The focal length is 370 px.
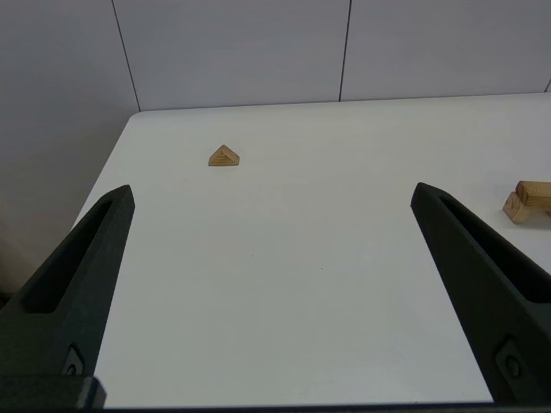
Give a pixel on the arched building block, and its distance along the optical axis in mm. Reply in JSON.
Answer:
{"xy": [516, 211], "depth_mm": 465}

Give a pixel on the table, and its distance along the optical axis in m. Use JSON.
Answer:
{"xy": [309, 287], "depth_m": 0.396}

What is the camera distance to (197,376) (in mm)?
319

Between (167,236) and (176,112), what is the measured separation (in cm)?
35.4

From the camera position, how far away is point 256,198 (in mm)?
510

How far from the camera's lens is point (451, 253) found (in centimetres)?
10.4

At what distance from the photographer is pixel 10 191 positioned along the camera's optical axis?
85.9 cm

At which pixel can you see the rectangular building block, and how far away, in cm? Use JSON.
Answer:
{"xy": [550, 194], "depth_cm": 44.5}

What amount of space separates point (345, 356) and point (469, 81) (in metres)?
0.633

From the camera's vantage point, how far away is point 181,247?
1.441ft

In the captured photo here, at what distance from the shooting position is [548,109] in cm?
71.3

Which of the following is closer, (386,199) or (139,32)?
(386,199)

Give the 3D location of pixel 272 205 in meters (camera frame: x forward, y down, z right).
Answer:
(0.500, -0.001, -0.005)

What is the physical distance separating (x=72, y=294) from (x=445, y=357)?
0.347 m

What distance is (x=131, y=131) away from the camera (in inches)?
26.00

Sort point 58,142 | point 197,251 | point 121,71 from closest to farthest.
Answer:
point 197,251
point 121,71
point 58,142

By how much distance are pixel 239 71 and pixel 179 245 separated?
0.396 m

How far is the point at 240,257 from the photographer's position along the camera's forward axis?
16.87 inches

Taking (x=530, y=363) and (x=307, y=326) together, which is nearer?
(x=530, y=363)

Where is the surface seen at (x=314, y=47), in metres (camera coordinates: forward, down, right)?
(0.678, -0.287, 0.069)
